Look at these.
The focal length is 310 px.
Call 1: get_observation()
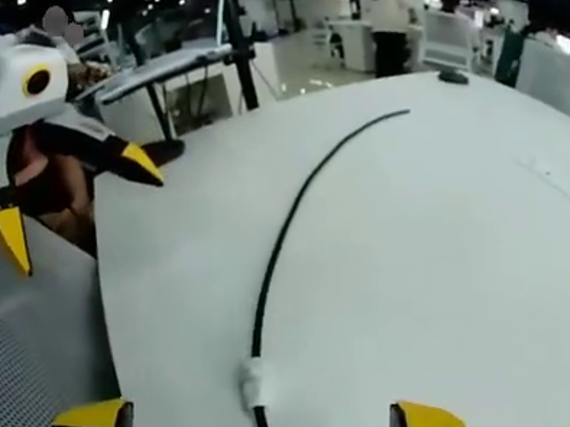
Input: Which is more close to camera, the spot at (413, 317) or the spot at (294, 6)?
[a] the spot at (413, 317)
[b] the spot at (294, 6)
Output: a
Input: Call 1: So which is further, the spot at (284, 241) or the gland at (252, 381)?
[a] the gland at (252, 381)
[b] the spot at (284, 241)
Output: b
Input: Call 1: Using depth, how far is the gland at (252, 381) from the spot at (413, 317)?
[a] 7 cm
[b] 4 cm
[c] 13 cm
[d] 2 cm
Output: c
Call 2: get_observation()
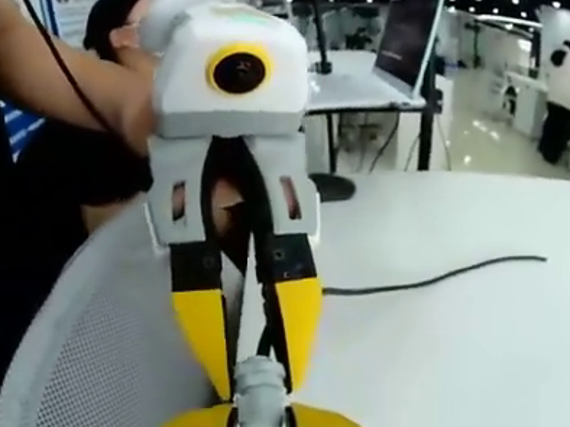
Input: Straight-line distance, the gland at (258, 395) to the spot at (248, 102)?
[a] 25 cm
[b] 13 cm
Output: b
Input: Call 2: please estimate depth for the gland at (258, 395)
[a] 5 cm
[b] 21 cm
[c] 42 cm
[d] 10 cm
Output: d
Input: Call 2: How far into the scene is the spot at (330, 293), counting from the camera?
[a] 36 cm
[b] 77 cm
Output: a
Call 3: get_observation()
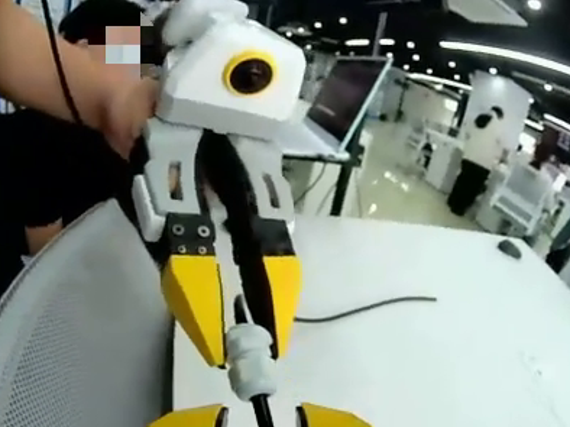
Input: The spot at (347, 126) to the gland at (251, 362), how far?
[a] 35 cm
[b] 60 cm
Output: b
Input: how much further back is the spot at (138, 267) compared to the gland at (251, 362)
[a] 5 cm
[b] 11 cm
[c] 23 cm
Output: c
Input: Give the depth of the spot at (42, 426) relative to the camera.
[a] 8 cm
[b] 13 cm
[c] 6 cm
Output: b
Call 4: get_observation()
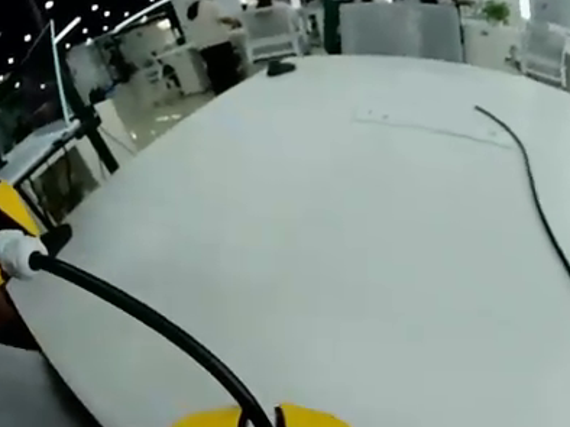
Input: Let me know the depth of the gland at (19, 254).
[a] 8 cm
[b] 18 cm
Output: a
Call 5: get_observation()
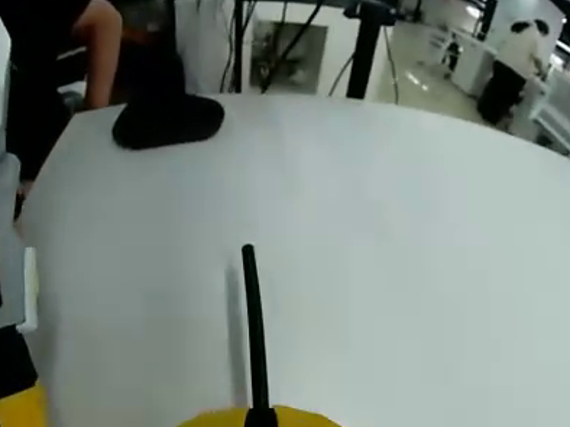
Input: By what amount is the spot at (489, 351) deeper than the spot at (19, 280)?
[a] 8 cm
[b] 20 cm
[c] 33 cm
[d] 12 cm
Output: a
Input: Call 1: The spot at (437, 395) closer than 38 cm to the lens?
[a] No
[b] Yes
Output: b
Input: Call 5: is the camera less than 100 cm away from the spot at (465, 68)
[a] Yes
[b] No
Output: b
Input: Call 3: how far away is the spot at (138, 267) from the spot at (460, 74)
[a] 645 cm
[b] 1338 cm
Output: a
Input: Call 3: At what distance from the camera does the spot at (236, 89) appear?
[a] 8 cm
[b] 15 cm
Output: b
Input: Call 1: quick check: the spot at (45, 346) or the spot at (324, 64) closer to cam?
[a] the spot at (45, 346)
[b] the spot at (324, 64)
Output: a
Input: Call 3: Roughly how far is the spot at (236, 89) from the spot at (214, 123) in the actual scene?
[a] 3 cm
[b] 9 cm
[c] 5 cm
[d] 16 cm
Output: a
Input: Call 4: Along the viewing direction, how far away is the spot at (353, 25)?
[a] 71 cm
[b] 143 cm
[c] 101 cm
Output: c
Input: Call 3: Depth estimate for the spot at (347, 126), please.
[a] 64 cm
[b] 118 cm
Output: a
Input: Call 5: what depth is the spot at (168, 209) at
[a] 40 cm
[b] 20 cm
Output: b
